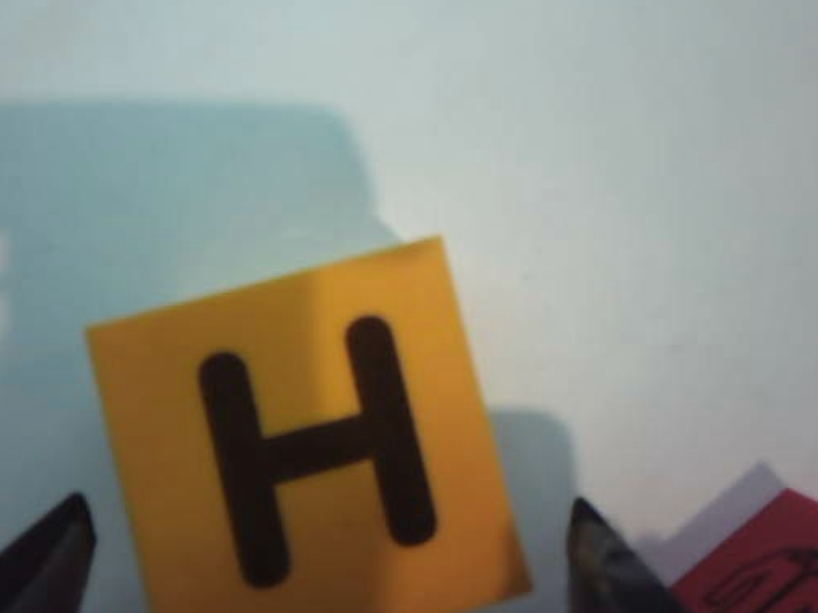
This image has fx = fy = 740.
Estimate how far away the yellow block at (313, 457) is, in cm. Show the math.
Actual span ≈ 4.8 cm
Edges: (129, 505), (485, 414)
Apparent span = √((485 - 129)² + (505 - 414)²) = 367 px
Distance from the camera = focal length · actual span / apparent span = 740 · 4.8 / 367 = 9.7 cm
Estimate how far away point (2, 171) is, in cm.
14.9
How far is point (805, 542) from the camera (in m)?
0.14
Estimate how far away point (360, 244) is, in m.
0.15
